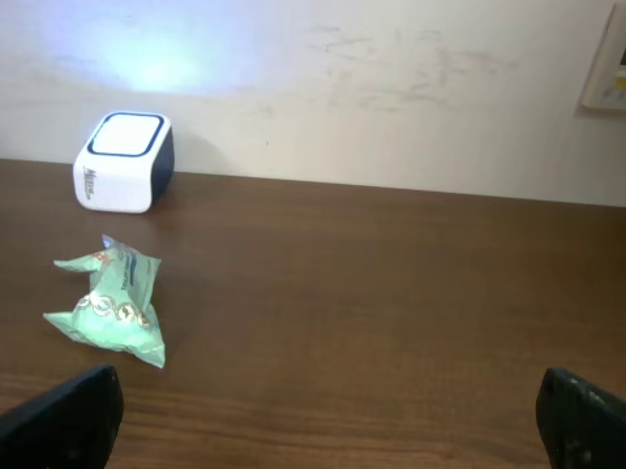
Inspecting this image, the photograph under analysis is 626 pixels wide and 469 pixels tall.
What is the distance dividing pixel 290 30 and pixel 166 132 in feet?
0.664

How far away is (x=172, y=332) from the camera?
0.344 meters

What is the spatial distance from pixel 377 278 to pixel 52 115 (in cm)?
51.6

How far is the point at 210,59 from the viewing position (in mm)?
556

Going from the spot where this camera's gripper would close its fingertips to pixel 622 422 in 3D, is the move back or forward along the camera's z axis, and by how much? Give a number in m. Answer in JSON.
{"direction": "back", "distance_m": 0.029}

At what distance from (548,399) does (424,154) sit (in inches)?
21.37

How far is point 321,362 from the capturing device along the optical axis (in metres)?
0.325

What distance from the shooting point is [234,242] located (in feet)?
1.538

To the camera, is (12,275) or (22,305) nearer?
(22,305)

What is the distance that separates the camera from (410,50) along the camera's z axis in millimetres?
531

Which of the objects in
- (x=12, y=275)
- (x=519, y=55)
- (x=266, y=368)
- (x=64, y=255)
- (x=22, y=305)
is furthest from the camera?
(x=519, y=55)

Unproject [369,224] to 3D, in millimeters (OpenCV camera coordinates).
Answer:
(71, -12, 522)

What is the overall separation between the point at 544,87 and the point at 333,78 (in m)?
0.278

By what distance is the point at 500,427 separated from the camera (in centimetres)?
28.1

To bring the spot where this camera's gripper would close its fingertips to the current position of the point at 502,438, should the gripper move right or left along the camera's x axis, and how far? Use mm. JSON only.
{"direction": "right", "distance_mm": 123}

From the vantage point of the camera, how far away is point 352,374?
0.316m

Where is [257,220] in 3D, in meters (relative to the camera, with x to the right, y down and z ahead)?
(-0.066, -0.017, 0.513)

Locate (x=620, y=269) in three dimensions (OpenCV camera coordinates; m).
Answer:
(0.349, 0.039, 0.465)

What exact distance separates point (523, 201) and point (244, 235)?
1.346 ft

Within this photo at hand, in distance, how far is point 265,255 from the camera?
0.448 meters

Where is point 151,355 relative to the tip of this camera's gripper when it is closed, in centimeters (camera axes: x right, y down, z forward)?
(-11.8, 5.2, 21.0)

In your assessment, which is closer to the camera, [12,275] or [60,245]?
[12,275]

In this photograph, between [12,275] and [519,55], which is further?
[519,55]

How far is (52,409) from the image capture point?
75 millimetres

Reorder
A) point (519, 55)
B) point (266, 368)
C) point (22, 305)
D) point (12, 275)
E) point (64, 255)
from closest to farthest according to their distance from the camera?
1. point (266, 368)
2. point (22, 305)
3. point (12, 275)
4. point (64, 255)
5. point (519, 55)

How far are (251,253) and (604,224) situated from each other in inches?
18.84

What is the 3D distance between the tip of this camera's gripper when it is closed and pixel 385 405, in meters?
0.220
